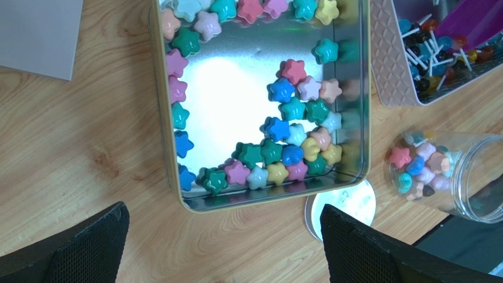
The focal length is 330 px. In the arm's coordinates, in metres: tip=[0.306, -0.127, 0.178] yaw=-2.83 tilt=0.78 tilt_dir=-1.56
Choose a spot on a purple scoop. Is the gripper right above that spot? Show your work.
Purple scoop: pixel (496, 2)
Where the gripper would land: (182, 173)
Gap right in the image ≈ 0.322 m
Gap up in the image ≈ 0.163 m
Image right, in the arm's axes = (cos(yaw), sin(yaw)) = (cos(-2.83), sin(-2.83)) = (-0.952, -0.307)
Image up, in the arm's axes = (-sin(yaw), cos(yaw)) = (0.307, -0.952)
Move = gap right · image right + gap up · image up = 0.322 · (-0.952, -0.307) + 0.163 · (0.307, -0.952) = (-0.257, -0.254) m
New position = tip + move = (0.306, -0.127) + (-0.257, -0.254) = (0.049, -0.381) m
Length of the move = √((-0.257)² + (-0.254)²) = 0.361 m
Lined up (within 0.02 m)? 0.361 ≥ 0.02, so no
